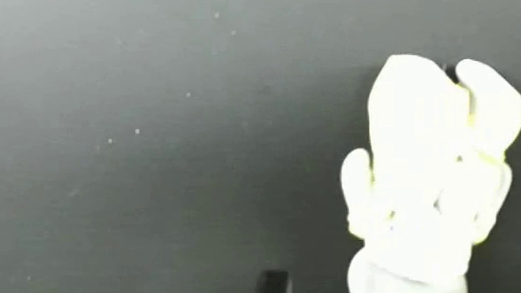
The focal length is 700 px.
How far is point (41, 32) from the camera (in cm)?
19.7
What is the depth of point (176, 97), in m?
0.202
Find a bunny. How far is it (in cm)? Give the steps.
Position in the image: (417, 217)
Opposite edges: (346, 205), (471, 250)
Size in the image = sqrt((471 - 346)^2 + (250 - 205)^2) = 133 px
Actual size: about 3.9 cm
Depth = focal length * actual size / size in the image = 700 * 3.9 / 133 = 20.5 cm
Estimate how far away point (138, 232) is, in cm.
21.8
